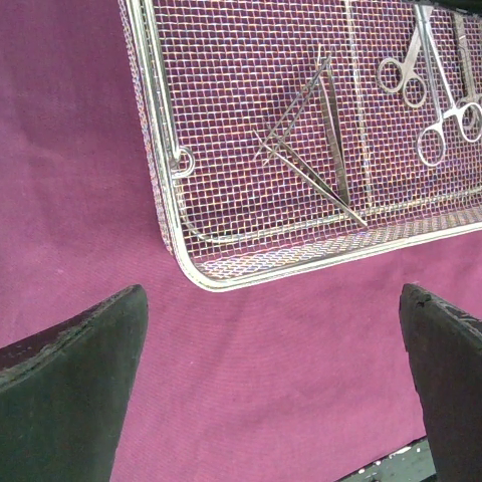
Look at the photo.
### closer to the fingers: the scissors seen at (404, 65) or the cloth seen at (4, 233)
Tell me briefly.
The cloth.

